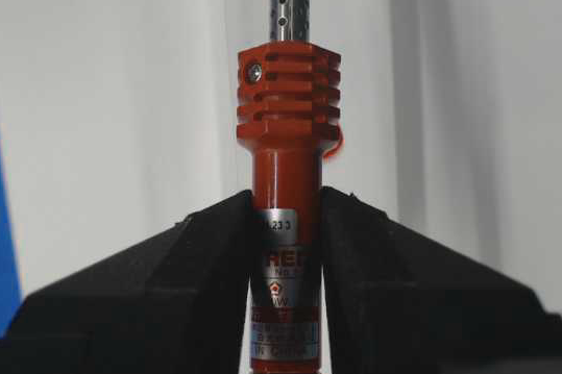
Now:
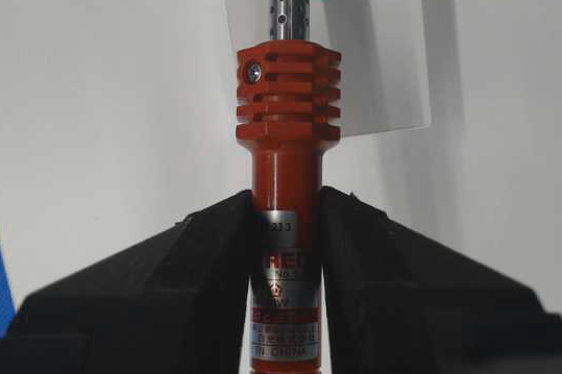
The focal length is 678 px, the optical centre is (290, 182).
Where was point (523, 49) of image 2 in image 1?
[488, 204]
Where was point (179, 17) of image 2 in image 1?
[199, 160]
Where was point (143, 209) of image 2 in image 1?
hidden
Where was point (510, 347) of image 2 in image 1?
on the gripper
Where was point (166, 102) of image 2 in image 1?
hidden
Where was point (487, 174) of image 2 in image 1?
hidden
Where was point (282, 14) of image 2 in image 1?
moved
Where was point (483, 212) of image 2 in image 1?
hidden
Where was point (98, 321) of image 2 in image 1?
on the gripper
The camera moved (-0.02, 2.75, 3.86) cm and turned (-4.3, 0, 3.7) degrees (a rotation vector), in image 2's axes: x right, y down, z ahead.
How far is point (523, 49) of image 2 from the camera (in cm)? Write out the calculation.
Same point in image 1: (488, 204)
Lens distortion: small
Without the rotation = (488, 204) rotated by (4.3, 0, -3.7) degrees = (488, 140)
Disparity in y = 140 - 49 = 91 px
Pixels from centre = 140 - 182 = -42 px
Depth = (focal length × move down - pixels from centre × move ahead) / disparity = (678 × 2.75 - (-42) × 3.86) / 91 = (1864.5 - (-162.12)) / 91 = 2026.62 / 91 = 22.3 cm
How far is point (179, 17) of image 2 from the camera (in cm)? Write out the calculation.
Same point in image 1: (199, 160)
Lens distortion: small
Without the rotation = (199, 160) rotated by (4.3, 0, -3.7) degrees = (196, 115)
Disparity in y = 115 - 17 = 98 px
Pixels from centre = 115 - 182 = -67 px
Depth = (focal length × move down - pixels from centre × move ahead) / disparity = (678 × 2.75 - (-67) × 3.86) / 98 = (1864.5 - (-258.62)) / 98 = 2123.12 / 98 = 21.7 cm
